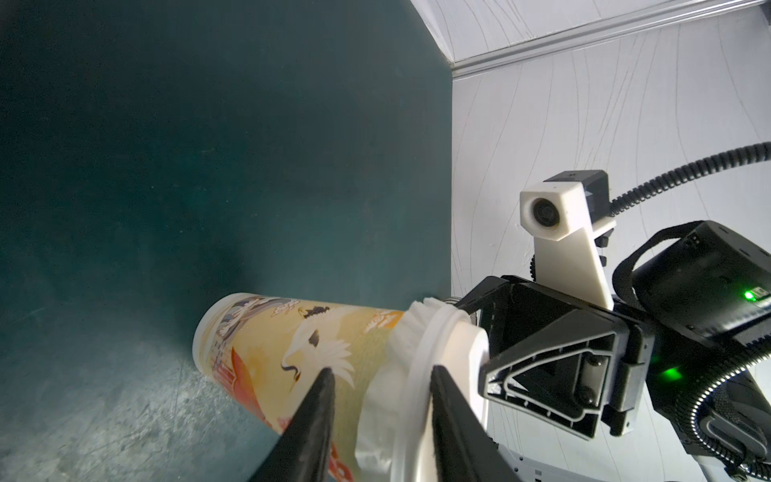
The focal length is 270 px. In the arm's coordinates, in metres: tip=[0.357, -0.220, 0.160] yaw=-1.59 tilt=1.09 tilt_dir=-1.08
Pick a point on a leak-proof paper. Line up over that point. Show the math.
Leak-proof paper: at (378, 400)
Where the gripper would land: (382, 388)
Error right in the image ≈ 0.000 m
Error up in the image ≈ -0.004 m
Image right, in the arm's axes = (cos(yaw), sin(yaw)) = (cos(-1.59), sin(-1.59)) = (-0.019, -1.000)
Image up, in the arm's axes = (-sin(yaw), cos(yaw)) = (1.000, -0.019)
Move = error right × image right + error up × image up = 0.000 × (-0.019, -1.000) + (-0.004) × (1.000, -0.019) = (-0.004, 0.000) m
Target = tip + move = (0.357, -0.220) + (-0.004, 0.000) = (0.353, -0.220) m
Distance to move = √((-0.004)² + 0.000²) = 0.004 m
Lined up already (within 0.02 m)? 0.004 < 0.02, so yes
